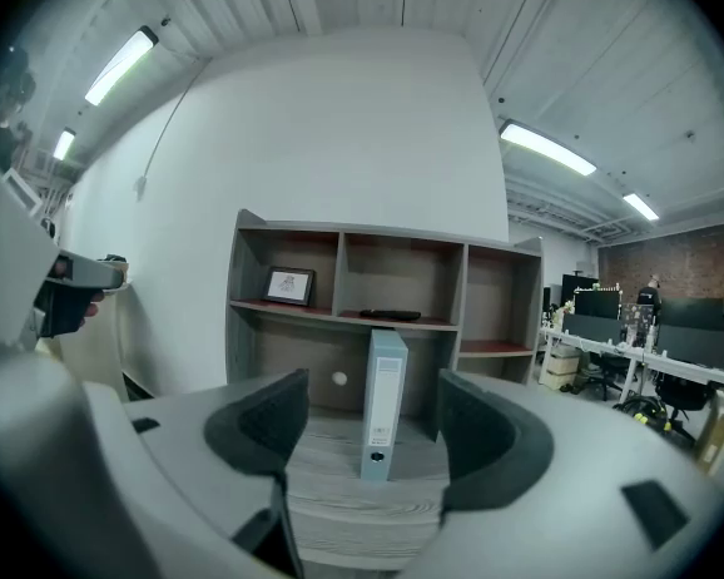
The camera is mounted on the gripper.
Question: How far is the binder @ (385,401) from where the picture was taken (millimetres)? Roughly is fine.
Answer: 306

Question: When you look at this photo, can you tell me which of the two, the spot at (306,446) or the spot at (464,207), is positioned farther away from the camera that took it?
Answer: spot at (464,207)

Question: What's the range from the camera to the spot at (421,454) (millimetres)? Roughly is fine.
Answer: 388

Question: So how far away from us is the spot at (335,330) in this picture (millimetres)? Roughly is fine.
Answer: 570

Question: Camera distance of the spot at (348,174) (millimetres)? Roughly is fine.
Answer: 577

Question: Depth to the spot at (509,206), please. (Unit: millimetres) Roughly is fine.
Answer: 2634

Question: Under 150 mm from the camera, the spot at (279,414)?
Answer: yes

